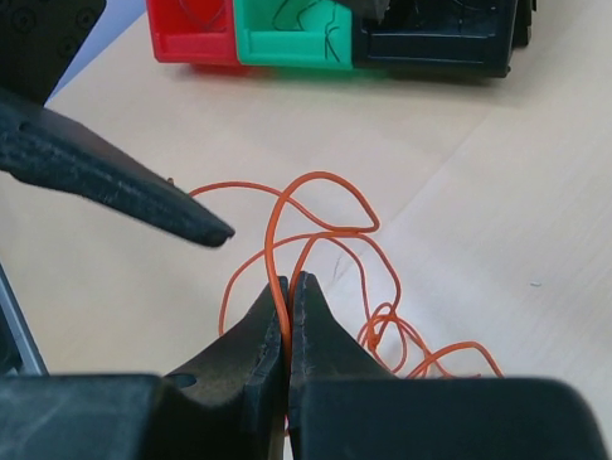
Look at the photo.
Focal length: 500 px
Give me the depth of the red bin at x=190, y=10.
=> I'd say 53.0 centimetres.
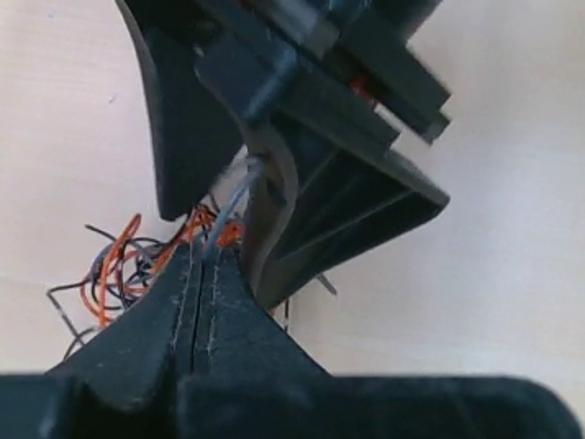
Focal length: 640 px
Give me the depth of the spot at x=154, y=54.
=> I'd say 19.0 centimetres.
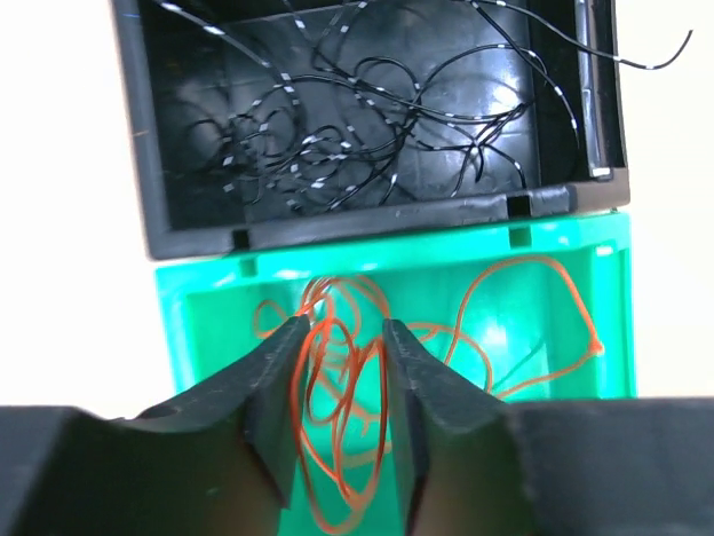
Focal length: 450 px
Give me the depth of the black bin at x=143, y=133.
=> I'd say 15.3 centimetres.
